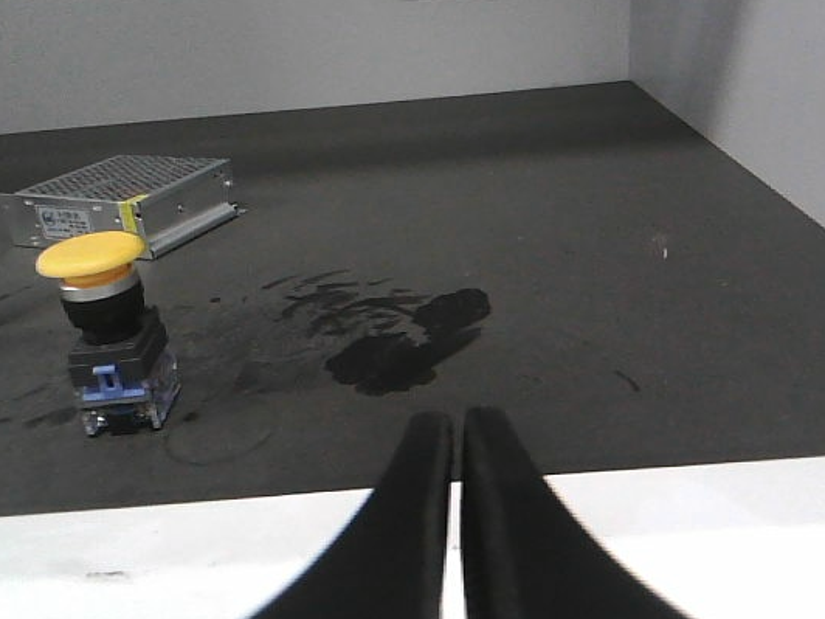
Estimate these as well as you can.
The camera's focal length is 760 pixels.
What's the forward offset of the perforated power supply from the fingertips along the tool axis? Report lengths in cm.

39.7 cm

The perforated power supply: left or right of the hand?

left

